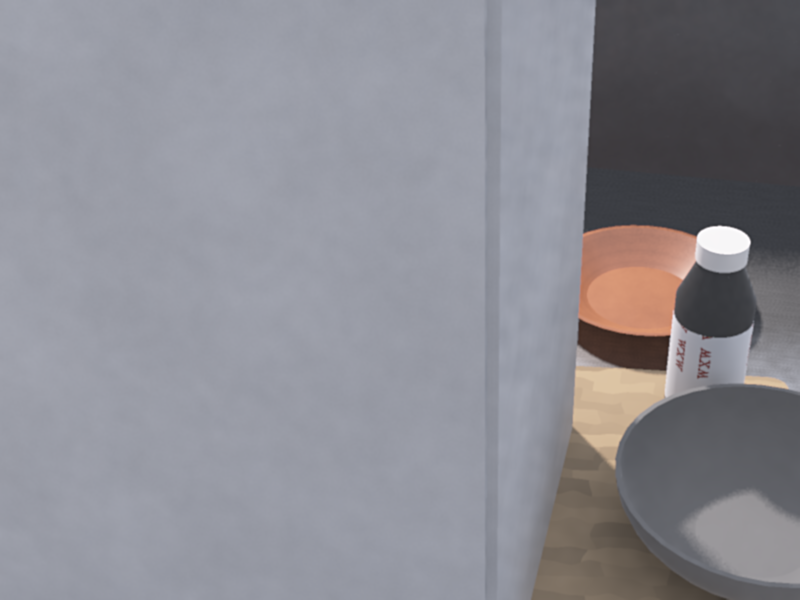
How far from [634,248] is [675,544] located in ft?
0.997

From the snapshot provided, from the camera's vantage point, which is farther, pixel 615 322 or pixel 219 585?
pixel 615 322

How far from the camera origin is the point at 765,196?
1012 mm

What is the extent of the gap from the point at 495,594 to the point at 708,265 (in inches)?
10.63

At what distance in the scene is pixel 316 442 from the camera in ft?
1.657

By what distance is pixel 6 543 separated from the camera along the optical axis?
1.982 ft

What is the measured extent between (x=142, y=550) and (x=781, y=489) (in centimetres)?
37.9

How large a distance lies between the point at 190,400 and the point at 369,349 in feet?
0.297

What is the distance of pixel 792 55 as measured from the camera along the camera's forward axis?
1.068 meters

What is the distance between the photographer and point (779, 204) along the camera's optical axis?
100.1cm

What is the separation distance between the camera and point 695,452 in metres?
0.735

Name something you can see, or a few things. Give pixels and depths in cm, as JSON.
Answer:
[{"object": "bottle", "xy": [712, 314], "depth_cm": 71.8}]

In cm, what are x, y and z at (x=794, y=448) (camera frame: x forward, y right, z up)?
(73.0, 23.7, -8.9)

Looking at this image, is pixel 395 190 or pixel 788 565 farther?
pixel 788 565

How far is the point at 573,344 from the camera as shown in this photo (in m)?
0.726

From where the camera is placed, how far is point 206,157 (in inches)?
17.23

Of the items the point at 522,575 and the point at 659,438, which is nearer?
the point at 522,575

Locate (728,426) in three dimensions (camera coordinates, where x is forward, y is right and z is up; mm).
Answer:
(739, 200, -77)
